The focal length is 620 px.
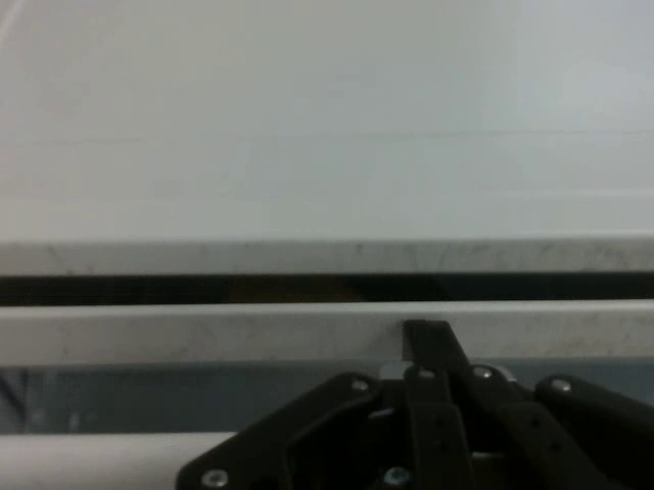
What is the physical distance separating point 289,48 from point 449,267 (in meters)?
0.12

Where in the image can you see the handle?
(93,460)

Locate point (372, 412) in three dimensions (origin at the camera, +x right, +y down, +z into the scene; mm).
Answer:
(9, 36, 131)

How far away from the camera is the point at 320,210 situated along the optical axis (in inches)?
7.55

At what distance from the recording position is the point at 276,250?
18.4 centimetres

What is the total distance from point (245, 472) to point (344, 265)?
9.0cm

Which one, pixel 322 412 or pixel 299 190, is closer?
pixel 322 412

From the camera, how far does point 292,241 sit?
18.2 centimetres

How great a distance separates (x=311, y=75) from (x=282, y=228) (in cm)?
8.6

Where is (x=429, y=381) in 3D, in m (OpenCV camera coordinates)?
(0.022, 0.030, 0.135)

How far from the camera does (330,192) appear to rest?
0.650 ft

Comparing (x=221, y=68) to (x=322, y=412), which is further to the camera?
(x=221, y=68)

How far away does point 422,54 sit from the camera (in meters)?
0.25

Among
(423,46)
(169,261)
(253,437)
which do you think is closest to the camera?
(253,437)

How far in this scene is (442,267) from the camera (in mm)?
186

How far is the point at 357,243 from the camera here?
0.18m

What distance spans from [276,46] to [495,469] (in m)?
0.20

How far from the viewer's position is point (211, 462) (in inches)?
4.18
